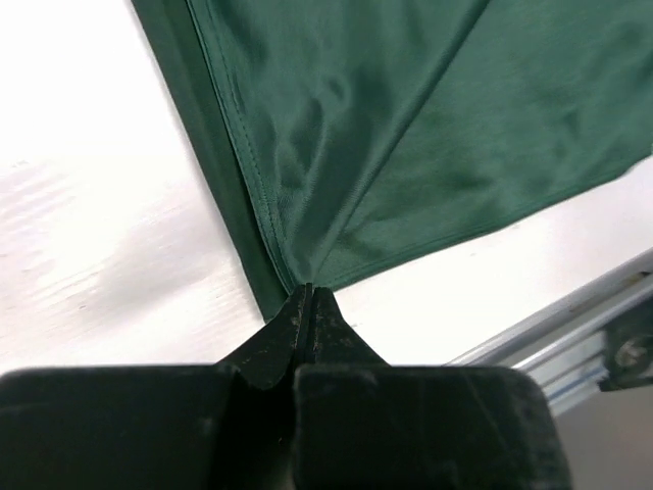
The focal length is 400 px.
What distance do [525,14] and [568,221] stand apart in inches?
5.06

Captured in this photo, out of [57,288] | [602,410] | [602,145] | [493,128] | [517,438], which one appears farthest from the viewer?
[602,410]

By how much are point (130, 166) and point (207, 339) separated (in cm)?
9.1

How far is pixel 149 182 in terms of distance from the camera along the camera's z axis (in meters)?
0.161

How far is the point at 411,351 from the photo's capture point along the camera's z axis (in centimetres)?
25.2

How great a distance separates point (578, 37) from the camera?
0.625 feet

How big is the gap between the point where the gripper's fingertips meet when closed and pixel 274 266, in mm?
45

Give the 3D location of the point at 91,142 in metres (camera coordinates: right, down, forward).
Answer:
(-0.090, -0.041, 0.149)

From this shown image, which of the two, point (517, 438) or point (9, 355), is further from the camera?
point (9, 355)

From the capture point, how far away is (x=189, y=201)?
17.0 cm

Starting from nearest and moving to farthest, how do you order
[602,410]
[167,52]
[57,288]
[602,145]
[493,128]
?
[167,52] < [57,288] < [493,128] < [602,145] < [602,410]

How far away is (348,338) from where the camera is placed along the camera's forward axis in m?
0.093

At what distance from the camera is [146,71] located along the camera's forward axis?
145 mm

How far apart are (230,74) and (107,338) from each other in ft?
0.427

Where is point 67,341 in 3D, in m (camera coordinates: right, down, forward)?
(-0.118, 0.041, 0.178)

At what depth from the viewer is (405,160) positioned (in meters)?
0.191

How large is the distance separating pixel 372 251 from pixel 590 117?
14.0 centimetres

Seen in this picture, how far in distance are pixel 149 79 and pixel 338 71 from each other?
7.3 cm

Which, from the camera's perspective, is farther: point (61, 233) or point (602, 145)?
point (602, 145)

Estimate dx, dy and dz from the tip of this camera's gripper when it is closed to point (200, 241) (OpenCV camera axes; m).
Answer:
(-0.052, -0.020, 0.029)

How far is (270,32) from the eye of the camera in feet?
0.489

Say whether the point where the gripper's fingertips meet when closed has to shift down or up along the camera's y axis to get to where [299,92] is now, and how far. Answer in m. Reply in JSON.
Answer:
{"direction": "up", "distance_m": 0.080}

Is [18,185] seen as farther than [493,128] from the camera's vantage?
No

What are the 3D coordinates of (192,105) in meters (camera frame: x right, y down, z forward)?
(-0.052, -0.055, 0.151)

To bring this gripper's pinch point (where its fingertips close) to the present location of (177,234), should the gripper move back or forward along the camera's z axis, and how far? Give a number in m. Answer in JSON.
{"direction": "forward", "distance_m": 0.024}

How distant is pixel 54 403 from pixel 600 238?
1.022 feet

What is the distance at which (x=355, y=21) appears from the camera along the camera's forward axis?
0.513 feet
